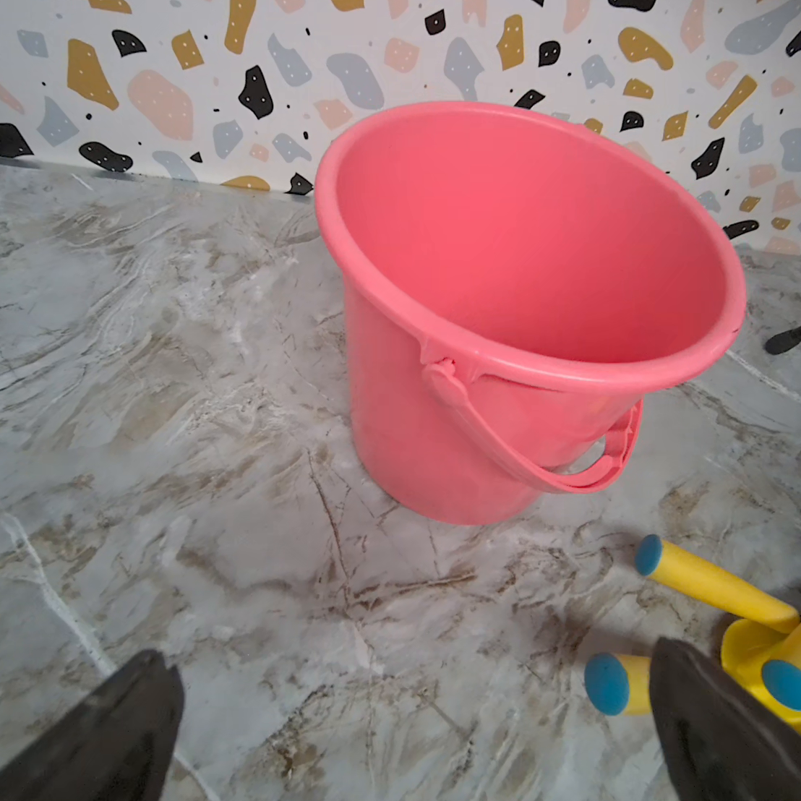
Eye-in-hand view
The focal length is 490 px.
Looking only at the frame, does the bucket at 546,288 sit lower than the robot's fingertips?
no

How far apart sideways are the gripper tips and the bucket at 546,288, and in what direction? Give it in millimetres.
right 96 millimetres

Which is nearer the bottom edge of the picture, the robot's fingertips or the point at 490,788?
the point at 490,788

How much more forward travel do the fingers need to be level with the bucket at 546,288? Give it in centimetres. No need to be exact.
29 centimetres

